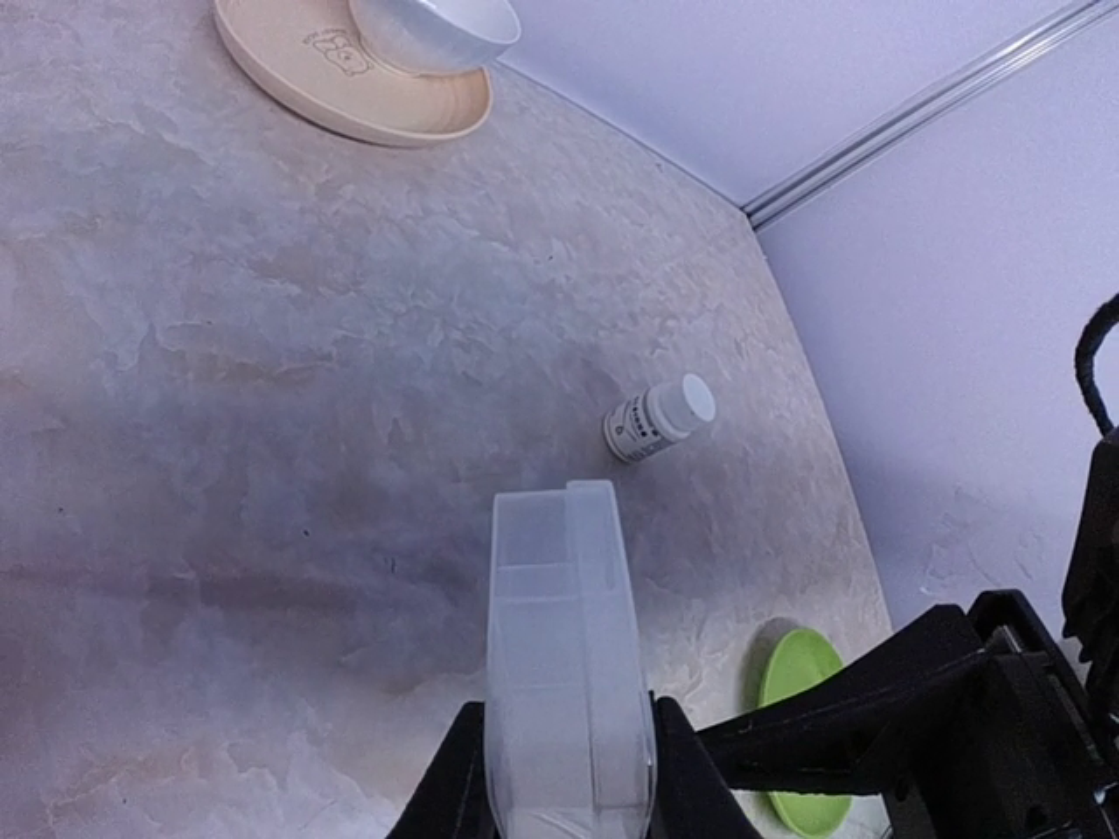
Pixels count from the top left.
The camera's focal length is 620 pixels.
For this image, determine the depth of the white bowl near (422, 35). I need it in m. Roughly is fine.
Around 0.30 metres.
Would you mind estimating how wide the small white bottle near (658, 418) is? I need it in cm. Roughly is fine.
roughly 3 centimetres
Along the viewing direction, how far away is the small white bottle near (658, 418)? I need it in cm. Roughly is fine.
Depth: 33 centimetres.
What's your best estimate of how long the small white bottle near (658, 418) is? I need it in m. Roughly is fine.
It's 0.06 metres long.
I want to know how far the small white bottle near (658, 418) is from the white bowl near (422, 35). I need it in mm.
About 258 millimetres.
